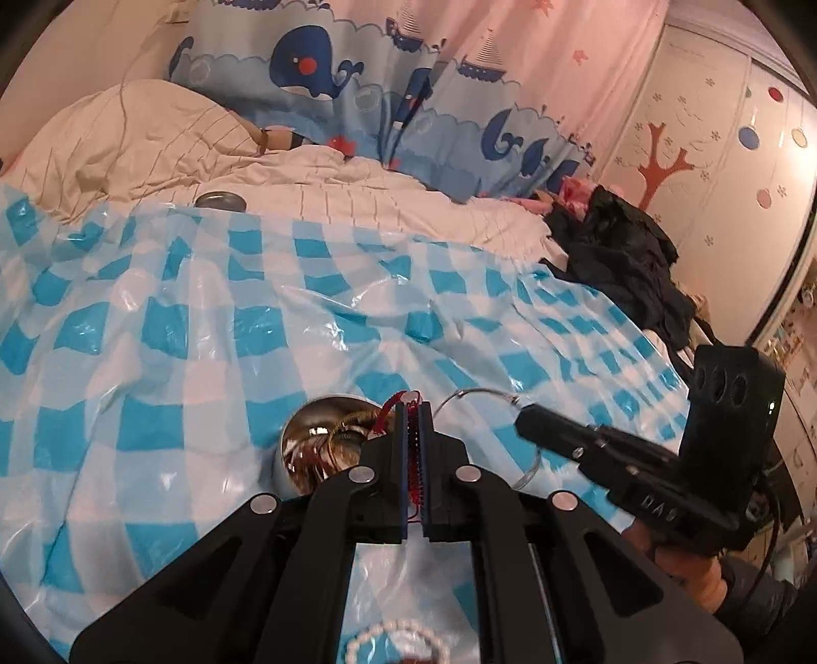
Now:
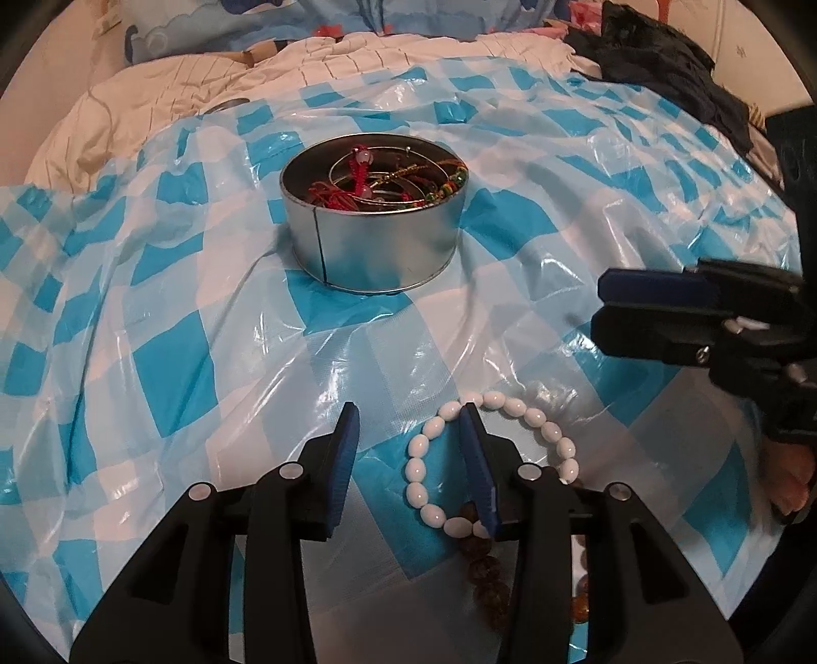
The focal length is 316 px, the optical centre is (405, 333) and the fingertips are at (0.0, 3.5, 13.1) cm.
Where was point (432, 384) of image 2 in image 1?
[367, 612]
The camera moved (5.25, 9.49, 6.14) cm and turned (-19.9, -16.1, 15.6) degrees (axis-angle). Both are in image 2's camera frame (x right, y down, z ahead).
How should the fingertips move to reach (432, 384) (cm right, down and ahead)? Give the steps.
Same point in image 1: (367, 612)
Lens distortion: too large to triangulate
Depth ~ 12.6 cm
Right of the camera = (x - centre x) * depth / focal length = (432 - 405) * 12.6 / 316 = 1.1 cm
Down from the camera = (y - centre y) * depth / focal length = (384 - 333) * 12.6 / 316 = 2.0 cm
Offset = (right, down, depth) - fingertips = (1.1, 2.0, 12.6) - (0.0, 3.5, 13.1) = (1.1, -1.5, -0.5) cm
Between the fingers? maybe
